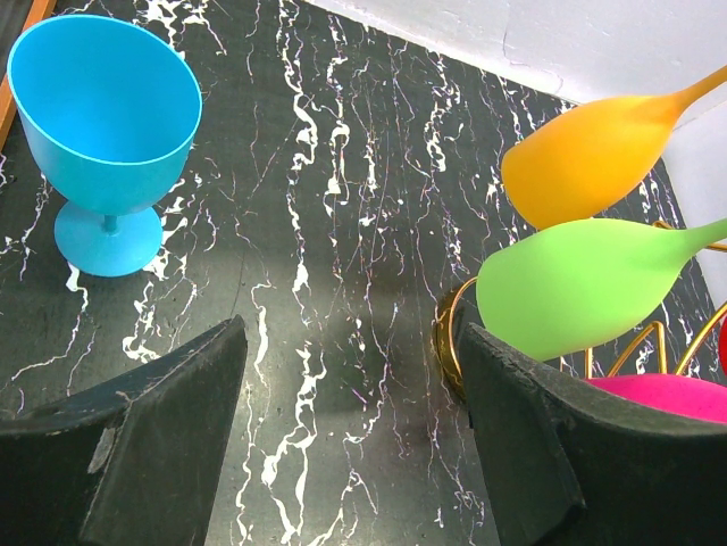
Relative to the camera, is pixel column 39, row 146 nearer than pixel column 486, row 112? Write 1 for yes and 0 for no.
1

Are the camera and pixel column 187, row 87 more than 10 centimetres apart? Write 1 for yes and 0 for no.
1

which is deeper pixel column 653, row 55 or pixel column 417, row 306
Pixel column 653, row 55.

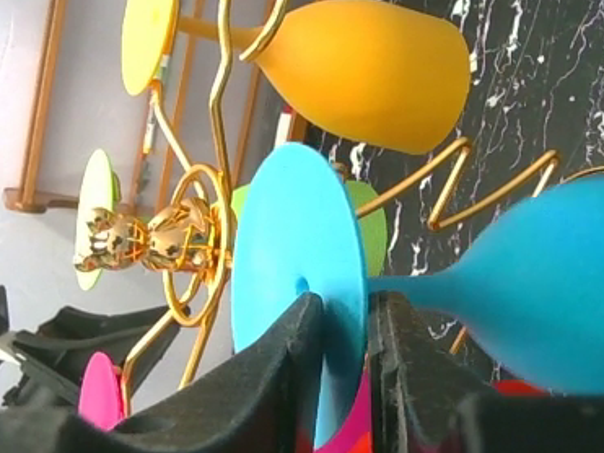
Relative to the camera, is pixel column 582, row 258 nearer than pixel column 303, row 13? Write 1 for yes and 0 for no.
1

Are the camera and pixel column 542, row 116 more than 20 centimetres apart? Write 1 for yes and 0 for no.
1

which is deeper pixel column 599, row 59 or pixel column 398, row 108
Pixel column 599, row 59.

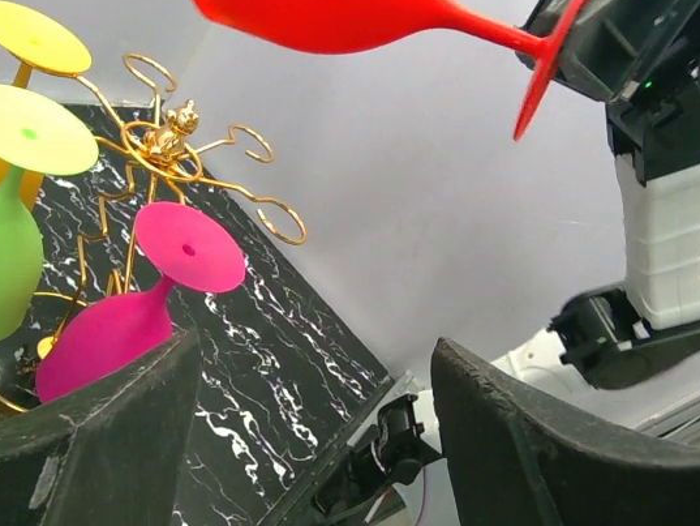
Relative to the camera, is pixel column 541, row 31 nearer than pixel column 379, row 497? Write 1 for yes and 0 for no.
1

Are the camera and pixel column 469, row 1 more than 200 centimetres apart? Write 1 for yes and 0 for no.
0

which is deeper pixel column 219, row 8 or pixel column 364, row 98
Pixel column 364, row 98.

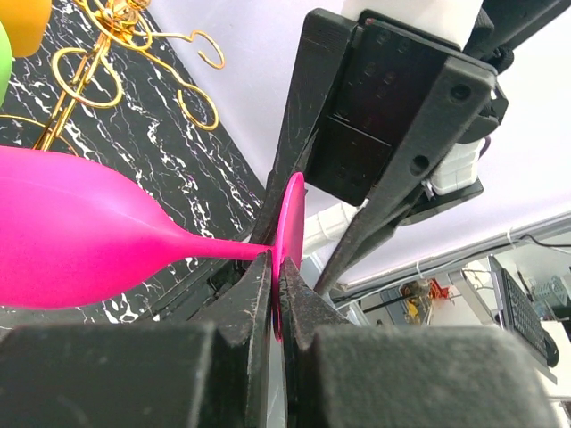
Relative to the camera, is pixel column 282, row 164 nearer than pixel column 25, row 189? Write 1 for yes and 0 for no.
0

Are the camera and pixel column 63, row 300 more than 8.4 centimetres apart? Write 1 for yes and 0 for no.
1

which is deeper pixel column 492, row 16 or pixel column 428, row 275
Pixel column 428, row 275.

